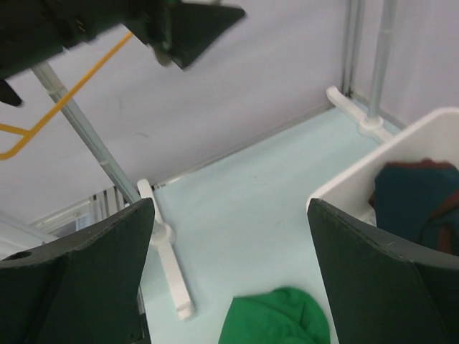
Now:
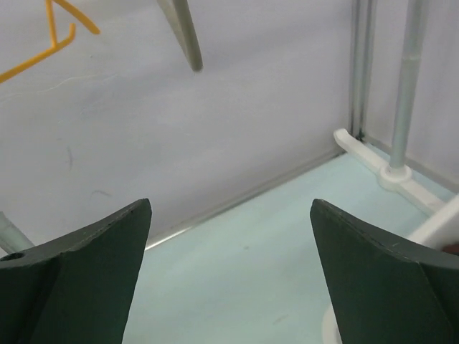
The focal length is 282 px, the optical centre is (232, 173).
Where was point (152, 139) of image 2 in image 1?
[182, 92]
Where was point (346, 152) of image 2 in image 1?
[335, 106]
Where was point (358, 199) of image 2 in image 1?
[341, 143]
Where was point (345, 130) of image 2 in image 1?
[336, 88]
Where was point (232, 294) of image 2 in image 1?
[244, 208]
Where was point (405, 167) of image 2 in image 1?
[378, 117]
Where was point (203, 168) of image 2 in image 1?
[220, 117]
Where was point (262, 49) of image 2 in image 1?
[271, 18]
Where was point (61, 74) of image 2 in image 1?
[118, 38]
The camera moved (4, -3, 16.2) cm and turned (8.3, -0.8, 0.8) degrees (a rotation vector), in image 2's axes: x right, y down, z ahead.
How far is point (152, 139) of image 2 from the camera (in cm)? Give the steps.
Match in image 1: (182, 92)
Lens distortion: small
With the camera's turn undone = (182, 92) rotated by (-8.3, 0.8, -0.8) degrees = (187, 136)
Disparity in x = 187 − 152 = 35 px
Pixels from centre = 187 − 232 = -45 px
Depth = (focal length × move right − pixels from centre × move ahead) ÷ disparity = (282 × 4 − (-45) × 16.2) ÷ 35 = (1128 − (-729)) ÷ 35 = 1857 ÷ 35 = 53.1 cm
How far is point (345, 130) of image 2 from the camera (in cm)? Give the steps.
Match in image 1: (336, 88)
Lens distortion: small
With the camera's turn undone = (336, 88) rotated by (-8.3, 0.8, -0.8) degrees = (336, 129)
Disparity in x = 336 − 345 = -9 px, too small to triangulate
Depth ≈ 69.5 cm
